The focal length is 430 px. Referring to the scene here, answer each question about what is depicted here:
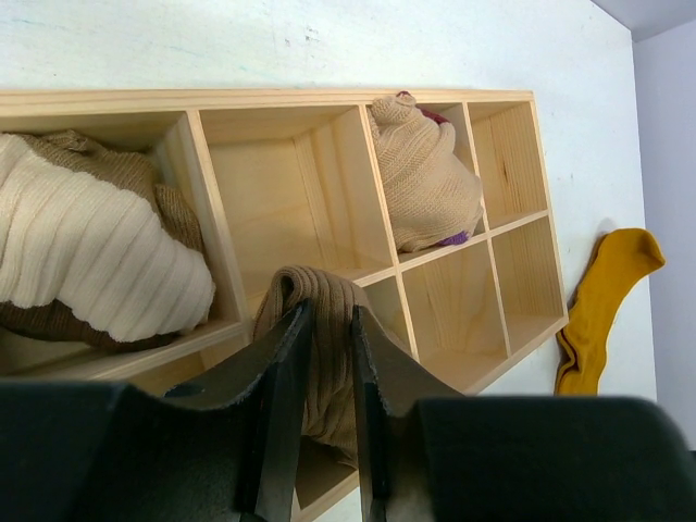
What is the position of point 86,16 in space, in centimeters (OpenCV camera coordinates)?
(-10.1, -9.6, 16.4)

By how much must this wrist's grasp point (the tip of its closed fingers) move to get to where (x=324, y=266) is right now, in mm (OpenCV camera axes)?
(-6, -16, 78)

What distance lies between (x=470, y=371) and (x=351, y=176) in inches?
4.99

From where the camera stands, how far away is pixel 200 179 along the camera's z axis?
0.139 metres

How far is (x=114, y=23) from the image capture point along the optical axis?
0.170 meters

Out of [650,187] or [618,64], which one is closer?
[618,64]

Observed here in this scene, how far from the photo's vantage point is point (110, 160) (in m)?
0.141

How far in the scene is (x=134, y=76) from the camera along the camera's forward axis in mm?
174

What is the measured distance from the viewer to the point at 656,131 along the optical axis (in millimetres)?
573

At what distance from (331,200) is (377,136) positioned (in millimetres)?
41

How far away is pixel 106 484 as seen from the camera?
30mm

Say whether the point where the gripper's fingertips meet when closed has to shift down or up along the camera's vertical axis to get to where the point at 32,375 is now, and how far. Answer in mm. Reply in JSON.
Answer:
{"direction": "down", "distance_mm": 21}

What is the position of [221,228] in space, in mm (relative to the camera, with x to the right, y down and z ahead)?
(-41, -12, 141)

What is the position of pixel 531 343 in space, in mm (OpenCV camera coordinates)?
(113, 48, 259)

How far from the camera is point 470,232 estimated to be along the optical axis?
0.716 feet

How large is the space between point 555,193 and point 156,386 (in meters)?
0.377

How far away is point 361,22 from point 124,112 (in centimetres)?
17.8

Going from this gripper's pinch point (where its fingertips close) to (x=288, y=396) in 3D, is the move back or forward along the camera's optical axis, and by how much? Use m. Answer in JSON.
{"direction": "back", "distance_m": 0.058}

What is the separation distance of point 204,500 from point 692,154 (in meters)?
0.701

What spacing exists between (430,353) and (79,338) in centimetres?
20.0

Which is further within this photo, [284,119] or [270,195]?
[270,195]

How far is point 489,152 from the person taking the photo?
0.304 m

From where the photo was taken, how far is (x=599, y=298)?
0.435 metres

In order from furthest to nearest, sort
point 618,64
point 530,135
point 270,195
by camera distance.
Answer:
point 618,64
point 530,135
point 270,195

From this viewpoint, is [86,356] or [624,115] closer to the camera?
[86,356]

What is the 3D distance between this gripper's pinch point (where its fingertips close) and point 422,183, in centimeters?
8.1

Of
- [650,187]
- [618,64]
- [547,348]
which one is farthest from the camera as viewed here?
[650,187]
